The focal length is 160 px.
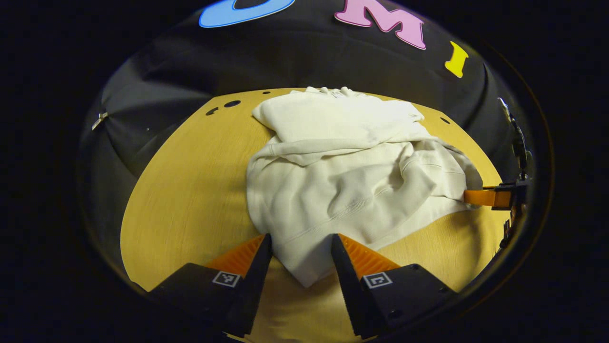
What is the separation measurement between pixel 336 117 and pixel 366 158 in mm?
116

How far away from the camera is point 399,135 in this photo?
224mm

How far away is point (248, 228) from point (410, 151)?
270 mm

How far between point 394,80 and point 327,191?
52.0 cm

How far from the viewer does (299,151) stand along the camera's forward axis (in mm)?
188

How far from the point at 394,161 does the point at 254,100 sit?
16.12 inches

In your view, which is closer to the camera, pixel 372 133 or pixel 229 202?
pixel 229 202

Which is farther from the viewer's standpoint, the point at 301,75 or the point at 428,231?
the point at 301,75

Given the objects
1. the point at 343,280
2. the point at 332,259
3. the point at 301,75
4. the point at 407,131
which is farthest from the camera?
the point at 301,75

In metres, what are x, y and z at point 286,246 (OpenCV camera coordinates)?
(-0.018, 0.078, 0.132)

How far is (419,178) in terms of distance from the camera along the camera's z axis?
0.476ft

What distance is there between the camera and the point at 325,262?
12.3 cm

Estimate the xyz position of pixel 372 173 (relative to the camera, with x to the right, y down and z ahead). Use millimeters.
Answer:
(84, -3, 174)

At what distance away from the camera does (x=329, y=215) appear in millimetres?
150

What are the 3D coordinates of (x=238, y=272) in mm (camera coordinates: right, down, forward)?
(-41, 68, 69)

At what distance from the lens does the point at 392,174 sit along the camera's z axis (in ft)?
0.576

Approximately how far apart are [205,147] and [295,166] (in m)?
0.192

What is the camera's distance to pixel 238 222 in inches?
6.12

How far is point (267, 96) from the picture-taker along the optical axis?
402 mm

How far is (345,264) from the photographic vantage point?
0.087 meters

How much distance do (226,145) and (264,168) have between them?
118 mm

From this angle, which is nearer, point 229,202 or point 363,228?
point 363,228

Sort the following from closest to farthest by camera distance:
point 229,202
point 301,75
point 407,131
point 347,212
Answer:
1. point 347,212
2. point 229,202
3. point 407,131
4. point 301,75
